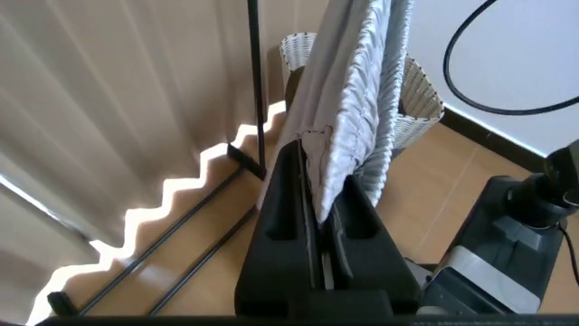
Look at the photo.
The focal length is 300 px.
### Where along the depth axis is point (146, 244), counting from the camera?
The depth is 995 mm.

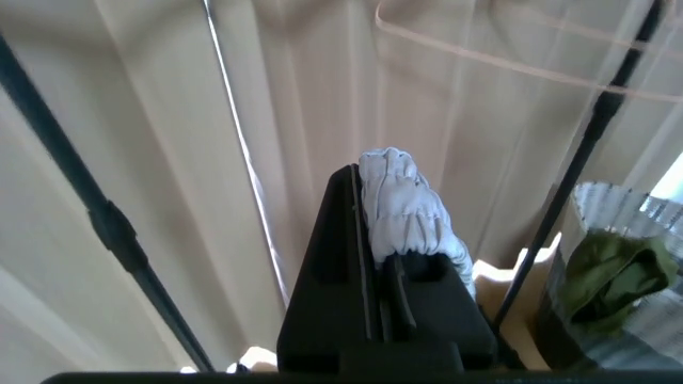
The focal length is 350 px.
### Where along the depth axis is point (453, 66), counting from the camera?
The depth is 602 mm.

